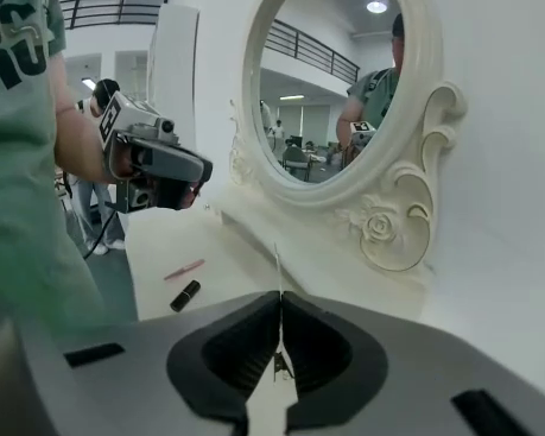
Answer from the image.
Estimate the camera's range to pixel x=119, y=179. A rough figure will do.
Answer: I'd estimate 19 cm.
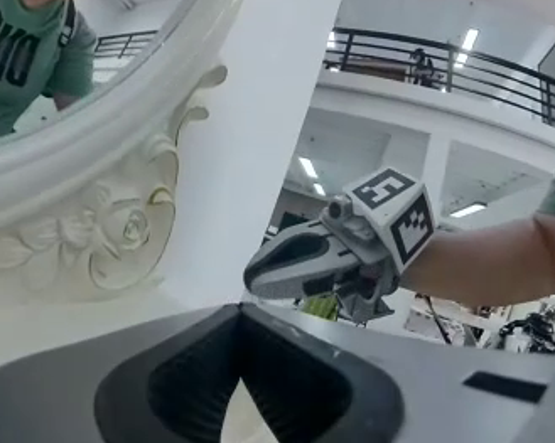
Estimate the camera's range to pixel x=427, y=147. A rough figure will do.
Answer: I'd estimate 237 cm.
